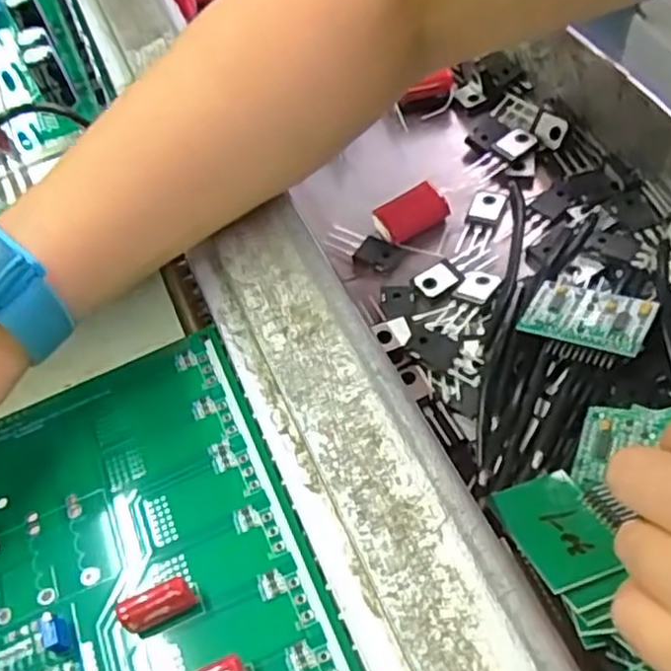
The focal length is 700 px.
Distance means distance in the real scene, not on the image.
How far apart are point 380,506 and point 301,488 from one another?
0.092 ft

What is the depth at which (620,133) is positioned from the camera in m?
0.34

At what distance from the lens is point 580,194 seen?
1.114 feet

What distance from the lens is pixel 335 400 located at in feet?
0.78

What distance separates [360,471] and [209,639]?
70 mm

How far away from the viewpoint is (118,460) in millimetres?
248

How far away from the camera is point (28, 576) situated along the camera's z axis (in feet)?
0.75

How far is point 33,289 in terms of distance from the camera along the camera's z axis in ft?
0.70

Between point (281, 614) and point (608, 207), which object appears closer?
point (281, 614)

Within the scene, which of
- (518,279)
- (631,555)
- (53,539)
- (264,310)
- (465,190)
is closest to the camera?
(631,555)

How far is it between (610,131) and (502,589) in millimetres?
239

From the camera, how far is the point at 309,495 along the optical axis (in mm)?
225

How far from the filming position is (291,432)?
0.781ft

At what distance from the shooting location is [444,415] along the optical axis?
0.29m

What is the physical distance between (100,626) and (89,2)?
0.35 m

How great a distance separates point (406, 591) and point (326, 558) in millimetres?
28

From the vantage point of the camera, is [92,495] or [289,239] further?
[289,239]

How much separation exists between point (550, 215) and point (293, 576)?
0.21m

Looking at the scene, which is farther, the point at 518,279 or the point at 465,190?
the point at 465,190

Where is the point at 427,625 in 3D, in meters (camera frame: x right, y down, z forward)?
(0.025, 0.080, 0.193)

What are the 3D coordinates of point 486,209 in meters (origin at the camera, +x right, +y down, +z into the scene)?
(0.073, -0.060, 0.346)

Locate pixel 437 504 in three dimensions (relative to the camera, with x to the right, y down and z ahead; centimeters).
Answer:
(3.1, 5.1, 21.1)

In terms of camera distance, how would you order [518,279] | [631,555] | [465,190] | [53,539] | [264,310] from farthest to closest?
[465,190], [518,279], [264,310], [53,539], [631,555]
